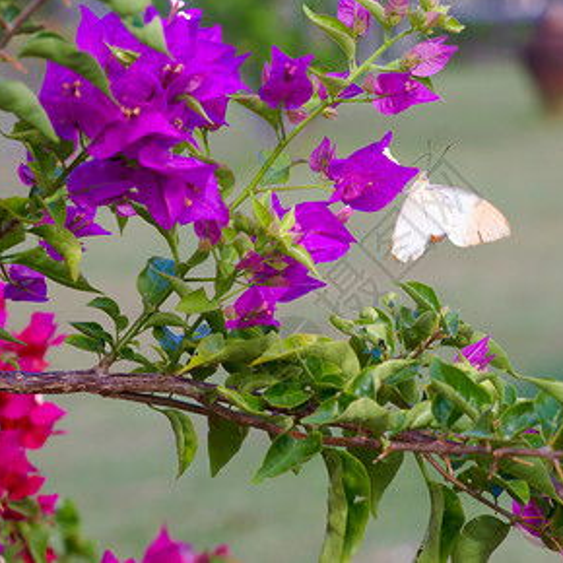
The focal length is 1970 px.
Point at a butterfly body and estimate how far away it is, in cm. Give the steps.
Pixel: (443, 220)
Endpoints: (395, 226), (503, 216)
Span in pixels = sqrt((503 - 395)^2 + (226 - 216)^2) = 108 px
Physical span ≈ 5.5 cm
Distance = focal length * physical span / span in pixels = 1970 * 5.5 / 108 = 100.3 cm
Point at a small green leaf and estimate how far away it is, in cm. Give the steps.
Pixel: (66, 57)
Endpoints: (30, 39), (109, 82)
Span in pixels = sqrt((109 - 30)^2 + (82 - 39)^2) = 90 px
Physical span ≈ 3.6 cm
Distance = focal length * physical span / span in pixels = 1970 * 3.6 / 90 = 78.8 cm
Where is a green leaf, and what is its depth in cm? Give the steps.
Pixel: (313, 350)
Endpoints: (268, 348), (358, 358)
Span in pixels = sqrt((358 - 268)^2 + (358 - 348)^2) = 91 px
Physical span ≈ 4.2 cm
Distance = focal length * physical span / span in pixels = 1970 * 4.2 / 91 = 90.9 cm
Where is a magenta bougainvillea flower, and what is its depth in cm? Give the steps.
Pixel: (367, 175)
Endpoints: (323, 171), (412, 177)
Span in pixels = sqrt((412 - 323)^2 + (177 - 171)^2) = 89 px
Physical span ≈ 4.3 cm
Distance = focal length * physical span / span in pixels = 1970 * 4.3 / 89 = 95.2 cm
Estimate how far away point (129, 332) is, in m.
0.928
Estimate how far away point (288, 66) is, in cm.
92.8
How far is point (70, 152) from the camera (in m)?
0.878
